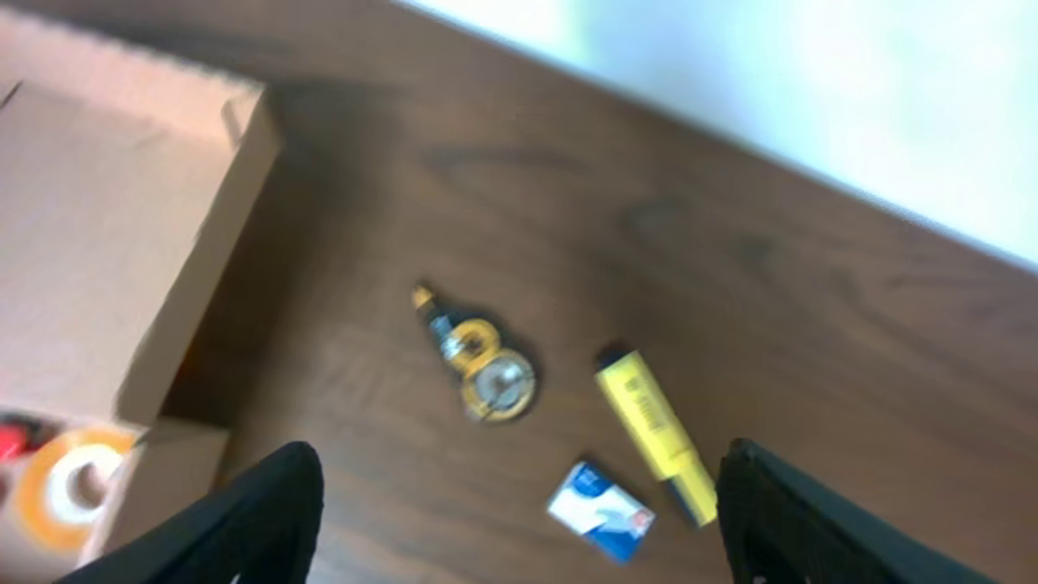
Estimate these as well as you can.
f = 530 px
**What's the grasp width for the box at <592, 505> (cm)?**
Maybe 3.3 cm.

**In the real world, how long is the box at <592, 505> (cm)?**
My estimate is 5.4 cm.

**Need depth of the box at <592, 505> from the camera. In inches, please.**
About 11.7 in.

